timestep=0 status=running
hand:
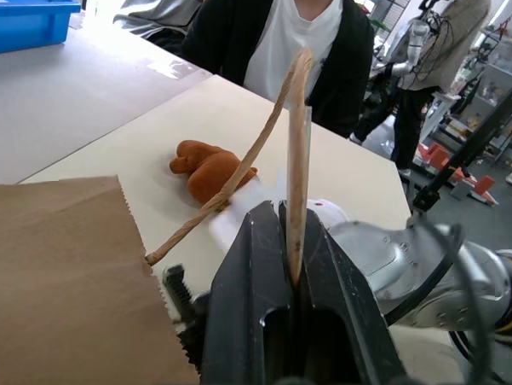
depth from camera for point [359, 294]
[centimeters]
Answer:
6.3
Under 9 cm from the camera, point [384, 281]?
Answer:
nope
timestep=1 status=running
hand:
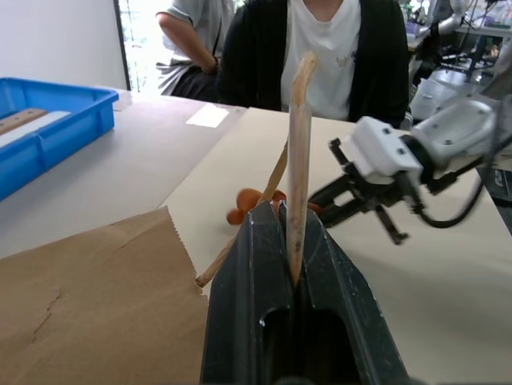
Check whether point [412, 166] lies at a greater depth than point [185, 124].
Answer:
nope
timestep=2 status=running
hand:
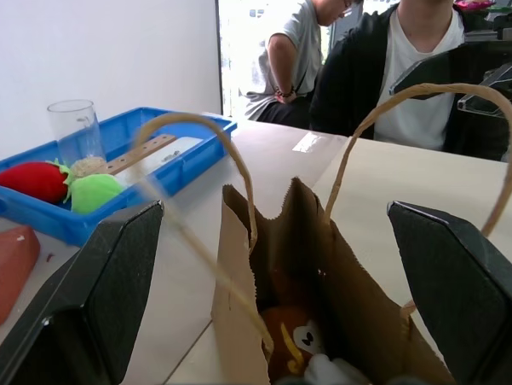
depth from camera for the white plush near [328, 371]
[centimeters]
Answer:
23.9
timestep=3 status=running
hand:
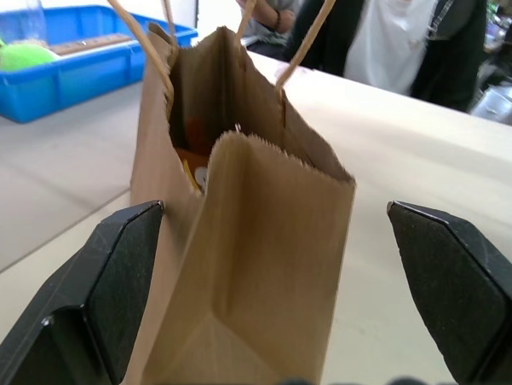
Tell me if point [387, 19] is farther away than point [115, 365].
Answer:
yep
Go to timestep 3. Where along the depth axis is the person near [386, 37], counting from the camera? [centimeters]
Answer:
87.3
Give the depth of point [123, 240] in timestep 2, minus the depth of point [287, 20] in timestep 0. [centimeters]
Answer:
-77.3
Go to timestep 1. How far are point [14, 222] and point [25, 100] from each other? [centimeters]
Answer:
34.0
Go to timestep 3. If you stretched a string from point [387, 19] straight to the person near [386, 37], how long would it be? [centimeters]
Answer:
4.0
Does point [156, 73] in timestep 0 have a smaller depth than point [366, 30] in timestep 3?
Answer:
yep
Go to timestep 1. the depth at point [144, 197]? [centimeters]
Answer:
42.7
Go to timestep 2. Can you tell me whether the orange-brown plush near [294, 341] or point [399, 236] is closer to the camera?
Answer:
point [399, 236]
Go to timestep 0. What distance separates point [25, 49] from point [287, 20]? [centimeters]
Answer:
59.9
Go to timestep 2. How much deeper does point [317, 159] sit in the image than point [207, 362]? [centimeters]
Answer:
37.1
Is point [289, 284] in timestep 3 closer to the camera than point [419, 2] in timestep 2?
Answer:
yep
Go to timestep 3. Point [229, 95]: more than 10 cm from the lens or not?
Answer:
yep
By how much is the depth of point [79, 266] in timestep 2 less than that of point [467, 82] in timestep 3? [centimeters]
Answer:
83.2
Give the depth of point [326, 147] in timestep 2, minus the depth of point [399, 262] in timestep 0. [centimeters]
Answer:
49.8
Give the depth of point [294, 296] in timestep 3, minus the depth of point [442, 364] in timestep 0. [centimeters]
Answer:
-15.9
